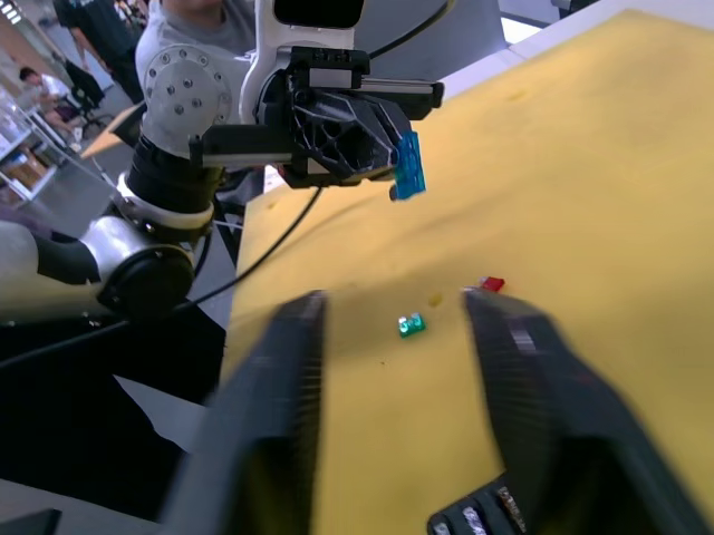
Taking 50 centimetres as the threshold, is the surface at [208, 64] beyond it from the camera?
no

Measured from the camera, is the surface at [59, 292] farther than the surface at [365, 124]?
yes

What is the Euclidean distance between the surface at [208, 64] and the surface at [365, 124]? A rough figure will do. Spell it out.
seventeen centimetres

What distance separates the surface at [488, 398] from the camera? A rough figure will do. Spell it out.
nine centimetres

